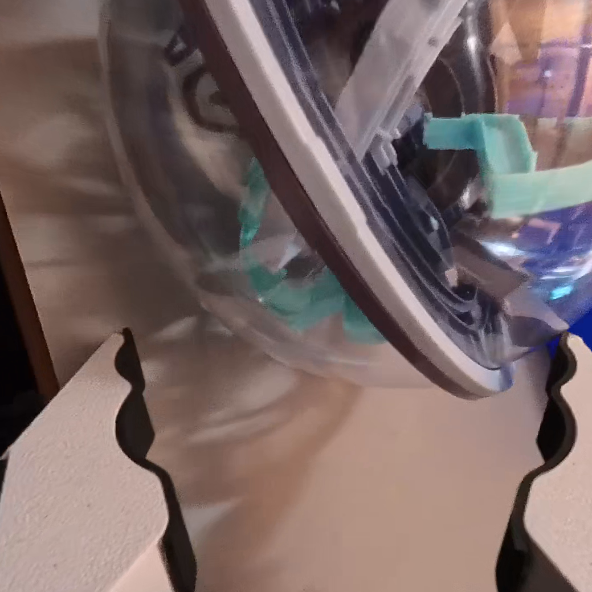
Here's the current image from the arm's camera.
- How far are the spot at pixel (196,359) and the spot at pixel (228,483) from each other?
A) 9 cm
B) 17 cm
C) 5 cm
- C)
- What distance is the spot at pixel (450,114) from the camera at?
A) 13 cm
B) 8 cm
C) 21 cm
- B)
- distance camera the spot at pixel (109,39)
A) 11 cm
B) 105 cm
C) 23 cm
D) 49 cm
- A)
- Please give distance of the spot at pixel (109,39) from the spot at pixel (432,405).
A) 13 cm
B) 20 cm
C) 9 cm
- B)
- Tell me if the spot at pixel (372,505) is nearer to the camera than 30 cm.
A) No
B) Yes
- B)
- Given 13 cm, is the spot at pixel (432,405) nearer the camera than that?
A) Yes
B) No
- B)
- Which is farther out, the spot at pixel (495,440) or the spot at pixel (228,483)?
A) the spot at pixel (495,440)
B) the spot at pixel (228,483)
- A)
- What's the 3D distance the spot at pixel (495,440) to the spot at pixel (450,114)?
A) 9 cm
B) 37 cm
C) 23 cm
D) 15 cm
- C)
